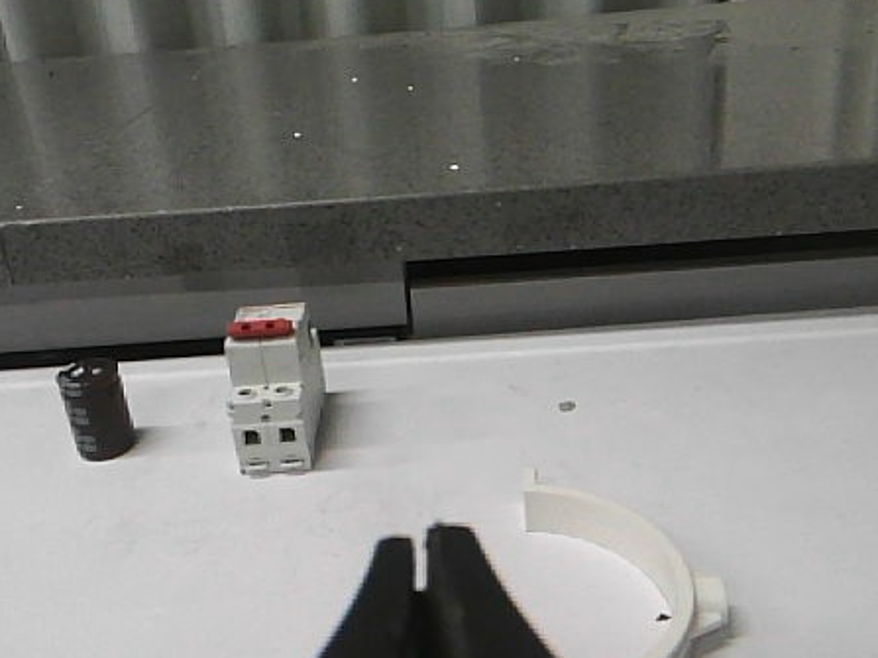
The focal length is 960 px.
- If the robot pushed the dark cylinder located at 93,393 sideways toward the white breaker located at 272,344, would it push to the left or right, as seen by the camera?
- right
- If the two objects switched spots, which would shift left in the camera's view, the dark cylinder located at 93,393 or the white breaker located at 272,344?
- the white breaker
